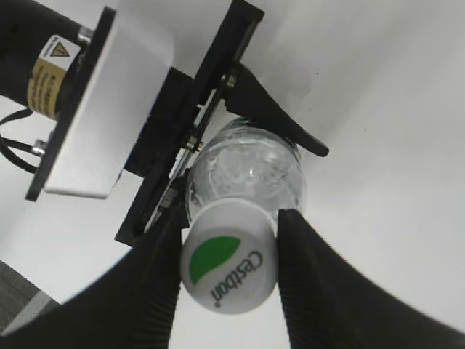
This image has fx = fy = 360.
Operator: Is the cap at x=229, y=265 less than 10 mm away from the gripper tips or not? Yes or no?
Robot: No
